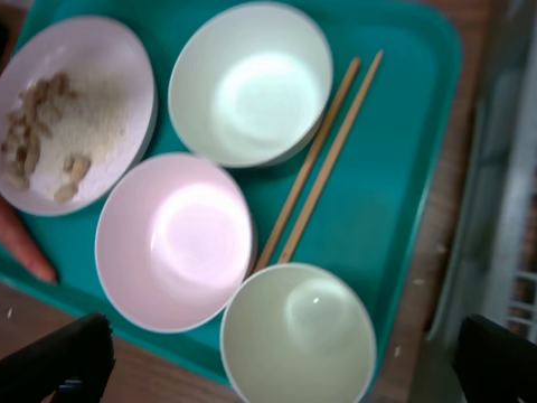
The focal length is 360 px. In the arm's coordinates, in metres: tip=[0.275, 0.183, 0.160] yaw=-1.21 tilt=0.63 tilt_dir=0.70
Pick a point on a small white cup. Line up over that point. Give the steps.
Small white cup: pixel (298, 329)
Where the gripper would land: (339, 287)
Gap right in the image ≈ -0.029 m
Gap up in the image ≈ -0.030 m
Image right, in the arm's axes = (cos(yaw), sin(yaw)) = (cos(-1.21), sin(-1.21)) = (0.353, -0.936)
Image up, in the arm's axes = (-sin(yaw), cos(yaw)) = (0.936, 0.353)
Move = gap right × image right + gap up × image up = -0.029 × (0.353, -0.936) + (-0.030) × (0.936, 0.353) = (-0.038, 0.017) m
Target = tip + move = (0.275, 0.183) + (-0.038, 0.017) = (0.237, 0.200) m
Distance to move = √((-0.038)² + 0.017²) = 0.042 m
Lined up before moving (within 0.02 m)? 0.042 ≥ 0.02, so no
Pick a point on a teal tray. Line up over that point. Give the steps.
Teal tray: pixel (420, 168)
Where the gripper would land: (339, 287)
Gap right in the image ≈ 0.056 m
Gap up in the image ≈ 0.081 m
Image right, in the arm's axes = (cos(yaw), sin(yaw)) = (cos(-1.21), sin(-1.21)) = (0.353, -0.936)
Image up, in the arm's axes = (-sin(yaw), cos(yaw)) = (0.936, 0.353)
Move = gap right × image right + gap up × image up = 0.056 × (0.353, -0.936) + 0.081 × (0.936, 0.353) = (0.096, -0.024) m
Target = tip + move = (0.275, 0.183) + (0.096, -0.024) = (0.371, 0.159) m
Distance to move = √(0.096² + (-0.024)²) = 0.099 m
Lined up before moving (within 0.02 m)? 0.099 ≥ 0.02, so no
